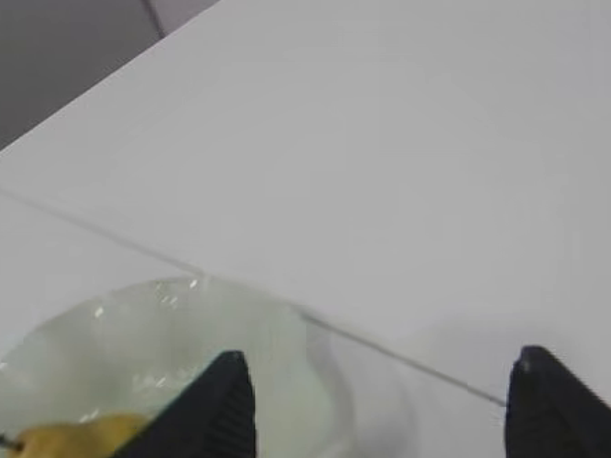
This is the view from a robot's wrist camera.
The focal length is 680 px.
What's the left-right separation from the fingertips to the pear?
15.7 cm to the left
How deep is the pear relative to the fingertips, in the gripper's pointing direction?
Around 16.2 cm
